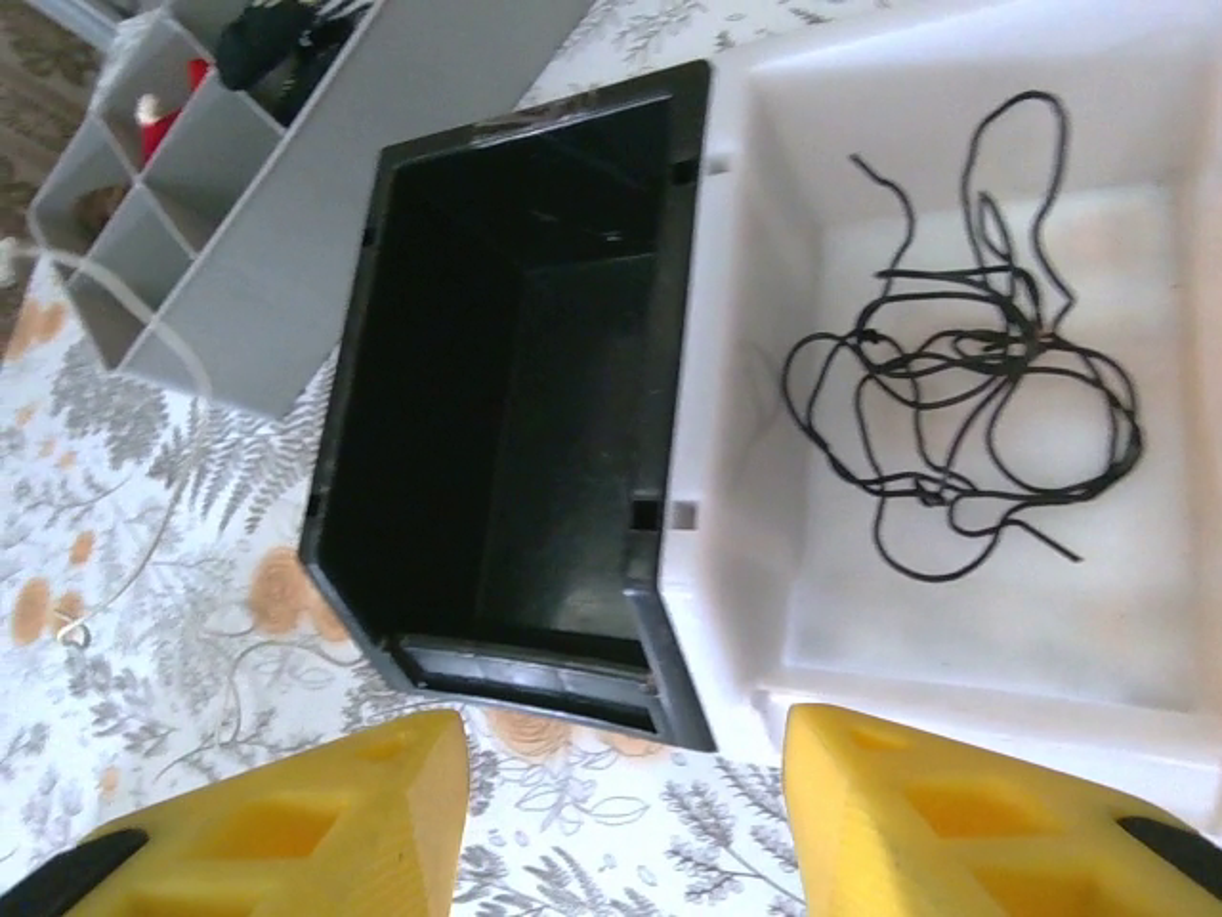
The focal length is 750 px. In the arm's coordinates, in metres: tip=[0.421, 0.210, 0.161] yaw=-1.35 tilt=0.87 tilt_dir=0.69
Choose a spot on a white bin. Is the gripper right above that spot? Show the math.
White bin: pixel (726, 383)
Spot straight below the gripper: (856, 715)
Offset right in the image ≈ -0.007 m
Offset up in the image ≈ 0.075 m
Image right, in the arm's axes = (cos(yaw), sin(yaw)) = (cos(-1.35), sin(-1.35)) = (0.219, -0.976)
Image up, in the arm's axes = (-sin(yaw), cos(yaw)) = (0.976, 0.219)
Move = offset right × image right + offset up × image up = -0.007 × (0.219, -0.976) + 0.075 × (0.976, 0.219) = (0.072, 0.023) m
Goal = tip + move = (0.421, 0.210) + (0.072, 0.023) = (0.493, 0.233) m
Length of the move = √(0.072² + 0.023²) = 0.076 m
Lined up (within 0.02 m)? 0.076 ≥ 0.02, so no
